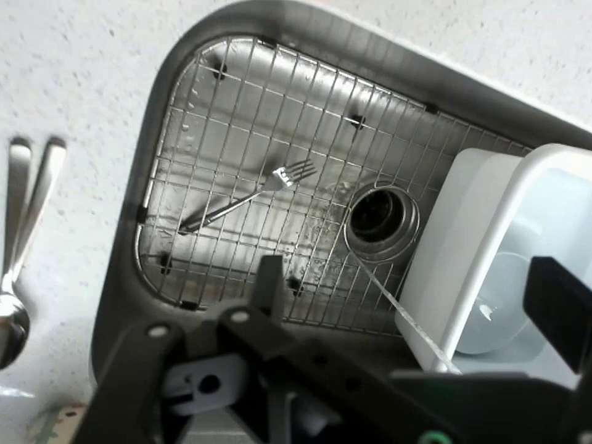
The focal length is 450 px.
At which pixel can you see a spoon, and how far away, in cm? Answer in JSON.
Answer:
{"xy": [2, 330], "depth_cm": 32.0}

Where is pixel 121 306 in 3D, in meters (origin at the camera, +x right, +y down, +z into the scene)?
(-0.201, 0.098, 0.533)

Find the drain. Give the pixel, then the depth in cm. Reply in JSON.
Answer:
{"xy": [380, 218], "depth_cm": 70.3}

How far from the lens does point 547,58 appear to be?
383 millimetres

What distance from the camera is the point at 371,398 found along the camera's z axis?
0.08 metres

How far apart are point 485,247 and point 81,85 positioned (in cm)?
42.3

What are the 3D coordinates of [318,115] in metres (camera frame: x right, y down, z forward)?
(0.029, -0.137, 0.582)

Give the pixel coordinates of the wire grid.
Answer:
(290,124)

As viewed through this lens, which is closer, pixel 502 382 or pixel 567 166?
pixel 502 382

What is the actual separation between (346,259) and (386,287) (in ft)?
0.30

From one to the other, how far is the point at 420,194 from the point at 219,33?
35.7cm

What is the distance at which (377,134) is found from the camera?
61.5 cm

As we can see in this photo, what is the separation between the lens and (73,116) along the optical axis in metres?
0.30

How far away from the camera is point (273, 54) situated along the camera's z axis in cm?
53.0

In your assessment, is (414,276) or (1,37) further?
(414,276)

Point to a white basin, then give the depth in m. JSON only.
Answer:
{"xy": [457, 216], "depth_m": 0.587}

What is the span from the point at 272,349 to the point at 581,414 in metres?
0.06

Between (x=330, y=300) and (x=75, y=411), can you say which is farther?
(x=330, y=300)

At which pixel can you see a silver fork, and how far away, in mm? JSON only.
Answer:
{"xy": [281, 177], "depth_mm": 572}

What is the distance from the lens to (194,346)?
0.370 feet

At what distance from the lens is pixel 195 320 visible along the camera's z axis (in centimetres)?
62.2

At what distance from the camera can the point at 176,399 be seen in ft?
0.36
